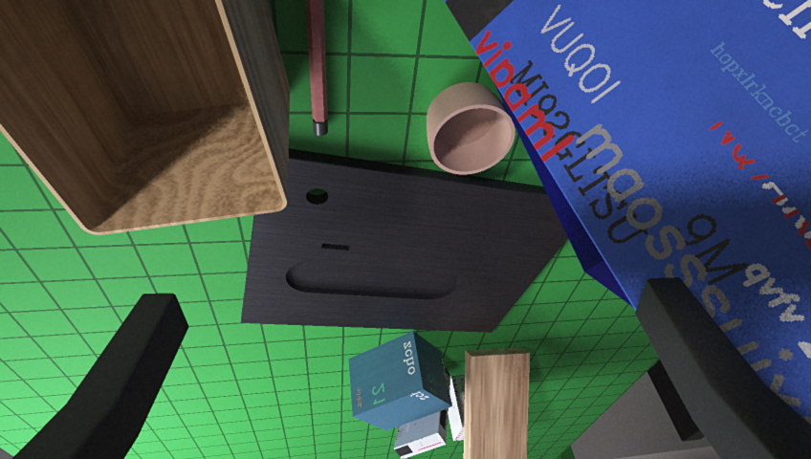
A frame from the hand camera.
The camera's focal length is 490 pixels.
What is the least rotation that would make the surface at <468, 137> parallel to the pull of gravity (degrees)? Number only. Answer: 90
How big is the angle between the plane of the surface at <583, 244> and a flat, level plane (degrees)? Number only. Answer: 90
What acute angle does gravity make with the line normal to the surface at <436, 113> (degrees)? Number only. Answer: 85
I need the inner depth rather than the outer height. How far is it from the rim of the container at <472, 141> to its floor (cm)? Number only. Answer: 2.0
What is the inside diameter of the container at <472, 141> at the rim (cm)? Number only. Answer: 4.0
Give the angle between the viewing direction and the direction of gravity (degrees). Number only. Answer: 49
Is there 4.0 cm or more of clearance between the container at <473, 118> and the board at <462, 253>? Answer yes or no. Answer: no
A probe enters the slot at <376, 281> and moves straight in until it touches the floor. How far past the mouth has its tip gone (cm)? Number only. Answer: 0.4
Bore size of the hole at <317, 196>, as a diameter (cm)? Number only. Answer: 1.3
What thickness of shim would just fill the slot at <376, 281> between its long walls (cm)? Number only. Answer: 3.7
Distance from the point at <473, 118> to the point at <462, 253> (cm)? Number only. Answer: 11.1
